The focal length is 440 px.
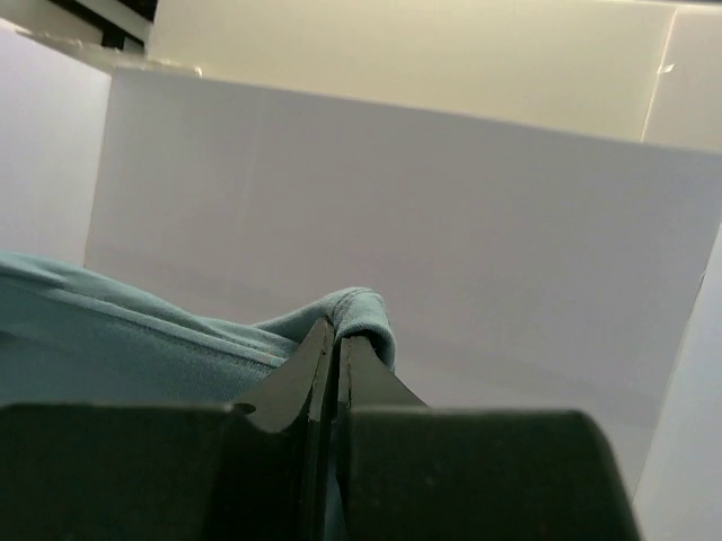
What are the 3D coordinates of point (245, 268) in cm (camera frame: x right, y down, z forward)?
(-23.9, -1.8, 91.1)

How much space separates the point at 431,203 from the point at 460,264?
122 millimetres

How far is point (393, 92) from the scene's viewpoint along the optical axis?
0.883 metres

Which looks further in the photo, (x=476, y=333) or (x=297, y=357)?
(x=476, y=333)

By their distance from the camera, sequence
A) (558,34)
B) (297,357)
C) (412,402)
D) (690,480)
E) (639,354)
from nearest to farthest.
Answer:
(412,402) < (297,357) < (690,480) < (639,354) < (558,34)

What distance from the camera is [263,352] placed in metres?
0.153

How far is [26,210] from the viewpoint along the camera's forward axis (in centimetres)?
87.5

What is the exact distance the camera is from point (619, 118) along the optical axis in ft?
2.545

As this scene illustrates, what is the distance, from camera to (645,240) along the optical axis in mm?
706

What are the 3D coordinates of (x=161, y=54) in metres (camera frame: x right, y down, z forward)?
(-0.468, -0.522, 1.024)

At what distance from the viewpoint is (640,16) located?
75.6 cm

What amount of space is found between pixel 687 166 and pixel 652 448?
0.458 m

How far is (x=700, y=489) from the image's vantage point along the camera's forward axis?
1.872ft

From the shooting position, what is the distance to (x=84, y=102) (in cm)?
92.8

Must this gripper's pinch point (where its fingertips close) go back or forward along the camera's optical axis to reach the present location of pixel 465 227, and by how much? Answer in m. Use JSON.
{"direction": "forward", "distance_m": 0.635}

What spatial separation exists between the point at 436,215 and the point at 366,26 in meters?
0.428

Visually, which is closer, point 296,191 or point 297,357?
point 297,357

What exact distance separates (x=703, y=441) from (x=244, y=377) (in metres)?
0.695

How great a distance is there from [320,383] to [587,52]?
0.912 m

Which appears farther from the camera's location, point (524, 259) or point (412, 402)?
point (524, 259)

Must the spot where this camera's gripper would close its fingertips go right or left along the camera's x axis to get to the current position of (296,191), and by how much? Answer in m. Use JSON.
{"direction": "left", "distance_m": 0.122}

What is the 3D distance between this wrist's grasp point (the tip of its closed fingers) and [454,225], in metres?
0.672

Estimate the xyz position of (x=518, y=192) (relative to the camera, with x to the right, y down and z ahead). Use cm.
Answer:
(26.9, -14.6, 75.5)

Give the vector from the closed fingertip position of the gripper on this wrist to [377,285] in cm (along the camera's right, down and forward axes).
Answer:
(3.6, -0.1, 68.7)

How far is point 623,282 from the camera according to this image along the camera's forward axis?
2.363 ft

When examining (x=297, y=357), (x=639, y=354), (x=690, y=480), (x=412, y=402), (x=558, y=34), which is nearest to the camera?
(x=412, y=402)

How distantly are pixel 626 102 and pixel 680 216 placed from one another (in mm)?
232
